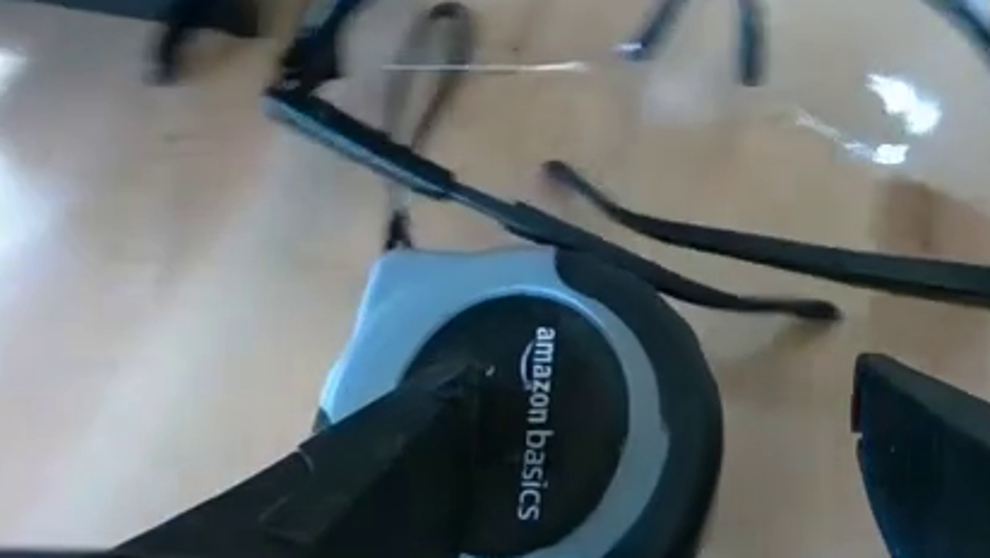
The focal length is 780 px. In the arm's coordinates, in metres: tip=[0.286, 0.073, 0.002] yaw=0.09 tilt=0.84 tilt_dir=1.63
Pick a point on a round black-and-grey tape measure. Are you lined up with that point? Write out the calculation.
Round black-and-grey tape measure: pixel (534, 467)
Going straight down, the gripper lands at: (680, 393)
Offset right in the picture: about -0.019 m
Offset up in the picture: about -0.014 m
Picture right, in the arm's axes = (cos(yaw), sin(yaw)) = (cos(0.09), sin(0.09)) = (0.996, 0.090)
Picture up, in the arm's axes = (-sin(yaw), cos(yaw)) = (-0.090, 0.996)
Move = offset right * picture right + offset up * picture up = -0.019 * (0.996, 0.090) + (-0.014) * (-0.090, 0.996) = (-0.018, -0.016) m
Target = tip + move = (0.286, 0.073) + (-0.018, -0.016) = (0.268, 0.057) m
Distance to move = sqrt((-0.018)^2 + (-0.016)^2) = 0.024 m
Lined up (within 0.02 m)? 0.024 >= 0.02, so no
